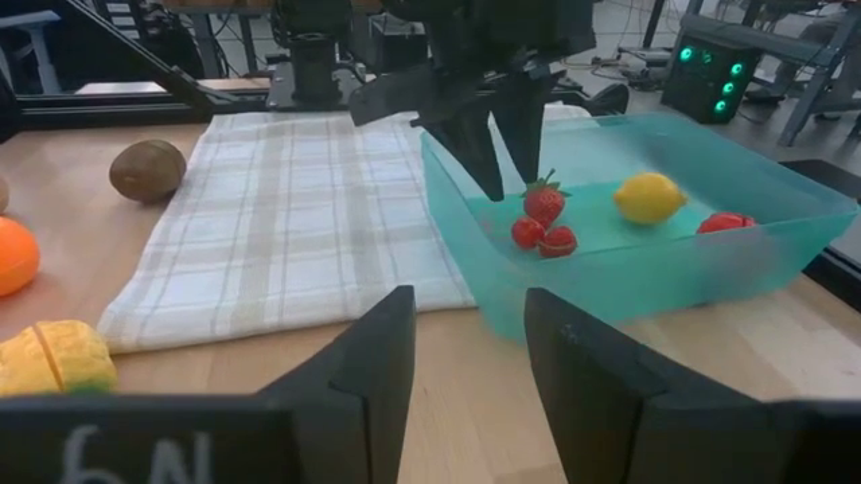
Suppose I flip the picture like a mirror. Where does the lemon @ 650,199 land relative to the lumpy yellow fruit @ 55,358: left or right? Left
To make 'the lemon is ___ the camera than the lumpy yellow fruit @ 55,358' false, which would you put in the blank, closer to or farther from? Closer to
Taking error as where the robot ended minus where it should be, in image x increasing rightward: if it should be at the lumpy yellow fruit @ 55,358 but ended at the lemon, is the error positive or negative? Positive
For a time-of-flight sensor at the lens, would the lemon or the lumpy yellow fruit @ 55,358 return its echo later? Answer the lumpy yellow fruit @ 55,358 or the lemon. The lemon
In a NumPy image array indexed as img[row, col] with row 0 at the top, is the row index of the lumpy yellow fruit @ 55,358 smaller than that of the lemon? No
Quick one, camera's view: which side of the strawberry @ 557,246 is closer to the gripper, right or left? Left
